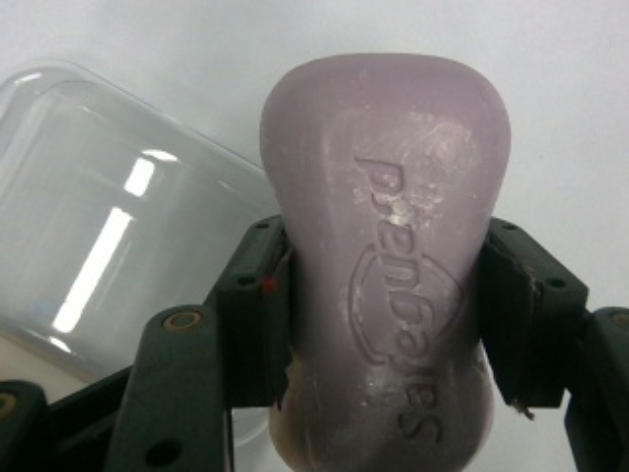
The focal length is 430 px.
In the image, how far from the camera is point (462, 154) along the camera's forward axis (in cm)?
6.7

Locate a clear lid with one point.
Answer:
[81, 227]

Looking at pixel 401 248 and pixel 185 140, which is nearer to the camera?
pixel 401 248

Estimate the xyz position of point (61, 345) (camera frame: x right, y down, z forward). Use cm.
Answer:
(-9.5, 4.1, 16.6)

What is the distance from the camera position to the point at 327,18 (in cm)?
16.1

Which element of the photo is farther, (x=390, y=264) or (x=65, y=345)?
(x=65, y=345)

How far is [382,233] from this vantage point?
0.069 metres

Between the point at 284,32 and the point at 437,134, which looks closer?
the point at 437,134

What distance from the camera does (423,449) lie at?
74 mm

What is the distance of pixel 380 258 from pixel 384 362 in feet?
0.059

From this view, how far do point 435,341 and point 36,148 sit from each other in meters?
0.161

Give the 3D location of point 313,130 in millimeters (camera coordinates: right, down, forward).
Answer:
(0, -17, 68)

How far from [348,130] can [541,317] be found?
4.2 centimetres

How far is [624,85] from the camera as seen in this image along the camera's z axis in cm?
16.1

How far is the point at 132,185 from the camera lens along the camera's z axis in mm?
163

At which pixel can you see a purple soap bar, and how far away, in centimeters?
(388, 256), 6.9 centimeters

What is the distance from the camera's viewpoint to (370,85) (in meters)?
0.068

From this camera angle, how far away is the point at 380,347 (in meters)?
0.071

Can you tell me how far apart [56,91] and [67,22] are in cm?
2.6
